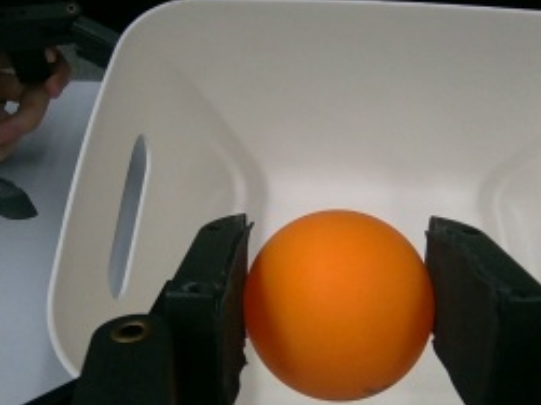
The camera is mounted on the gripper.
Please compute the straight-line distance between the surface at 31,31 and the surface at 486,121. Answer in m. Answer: roughly 0.264 m
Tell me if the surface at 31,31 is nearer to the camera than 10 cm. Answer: nope
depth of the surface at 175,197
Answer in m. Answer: roughly 0.273 m
